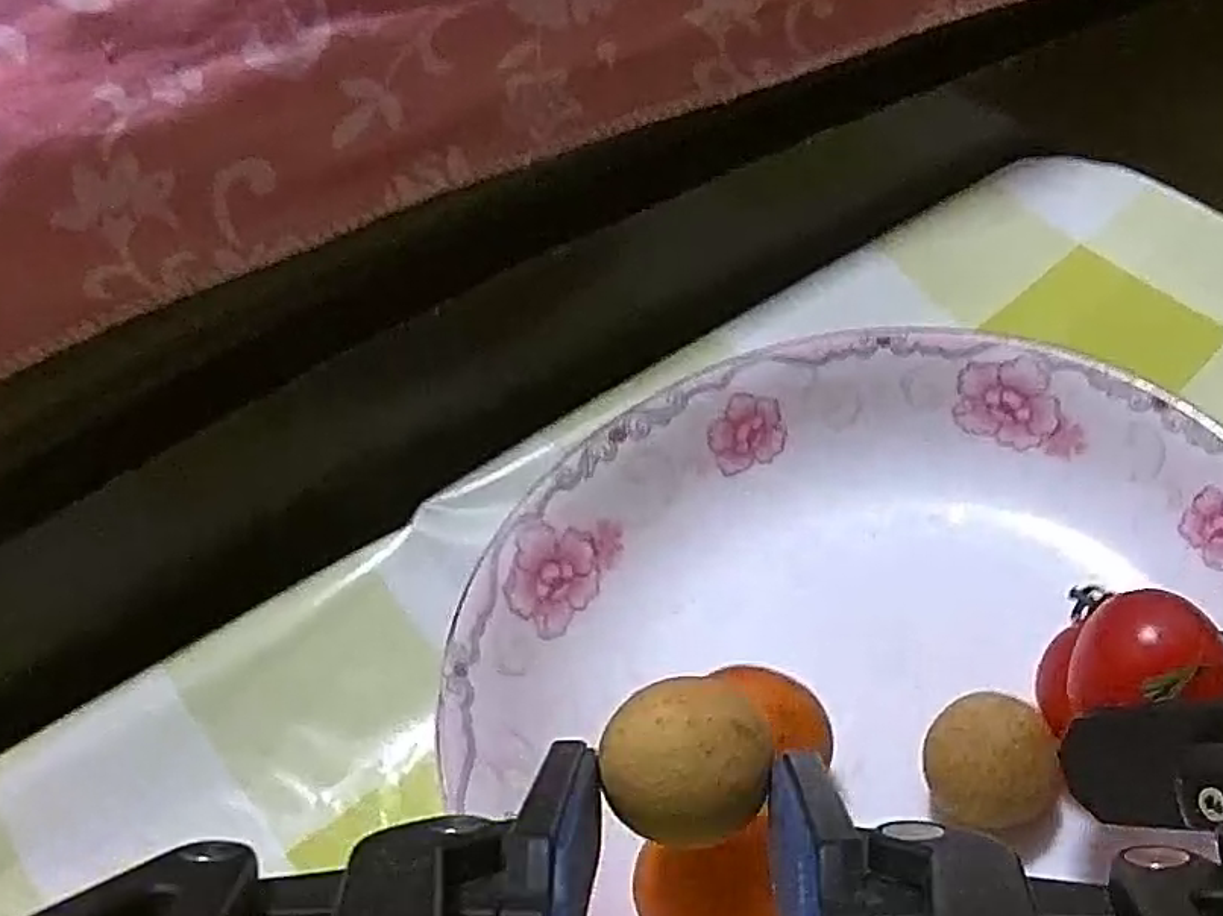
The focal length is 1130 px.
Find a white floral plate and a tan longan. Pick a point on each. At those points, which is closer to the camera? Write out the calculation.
White floral plate: at (868, 514), depth ≈ 25.6 cm
Tan longan: at (682, 754), depth ≈ 14.0 cm
Depths: 14.0 < 25.6
Closer to the camera: tan longan
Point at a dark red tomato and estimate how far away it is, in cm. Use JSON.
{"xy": [1146, 645], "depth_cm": 16.4}
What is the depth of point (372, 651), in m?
0.246
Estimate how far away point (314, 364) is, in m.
0.250
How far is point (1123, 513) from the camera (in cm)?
24.0
